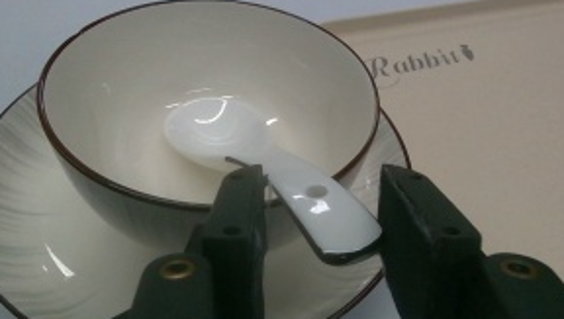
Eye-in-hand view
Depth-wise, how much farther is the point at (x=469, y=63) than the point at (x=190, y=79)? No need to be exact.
Approximately 107 mm.
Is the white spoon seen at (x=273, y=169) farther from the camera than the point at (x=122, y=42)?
Nope.
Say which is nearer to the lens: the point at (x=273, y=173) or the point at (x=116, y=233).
The point at (x=273, y=173).
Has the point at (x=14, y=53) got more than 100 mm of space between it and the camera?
Yep.
